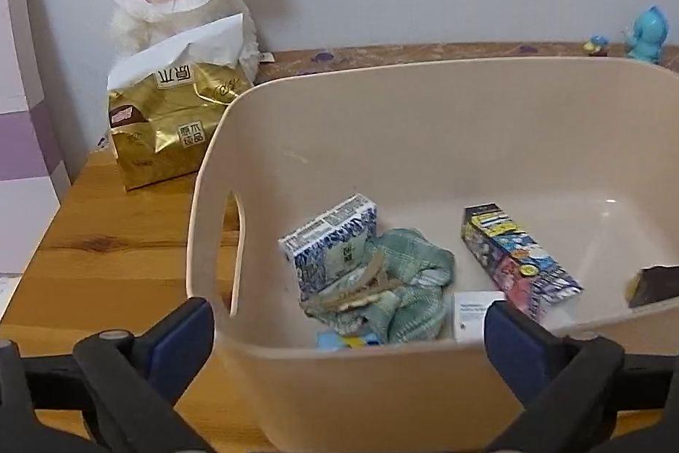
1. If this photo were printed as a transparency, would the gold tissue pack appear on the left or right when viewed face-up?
left
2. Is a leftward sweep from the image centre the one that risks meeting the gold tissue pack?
yes
